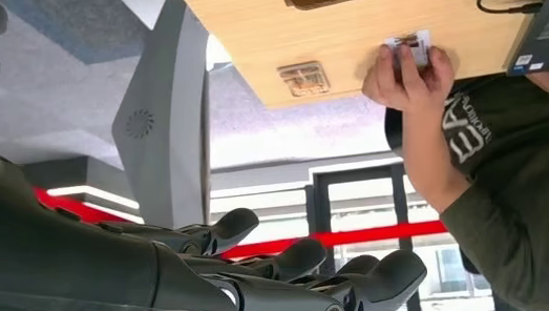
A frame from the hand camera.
Would you say the point located at [415, 43] lies more than 80 centimetres from where the camera is? Answer: No.
What's farther from the viewpoint: the point at [191, 151] or the point at [220, 190]? Answer: The point at [220, 190].
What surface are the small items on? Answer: They are on a light wood-coloured tabletop.
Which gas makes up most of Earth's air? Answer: Nitrogen
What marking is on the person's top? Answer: Pale lettering
Tell me how far into the scene the point at [60, 0] sits, measured from the camera. Use centimeters. A rough figure will do. Write numbers in words. Answer: One hundred sixty centimetres.
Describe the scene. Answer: The view looks upside down, with a black robotic hand reaching in from the lower left. A person in a dark top holds a small item against a light wooden tabletop, where another small flat item also lies. Behind them are a pale floor, a grey panel and a glass wall or door with a red stripe.
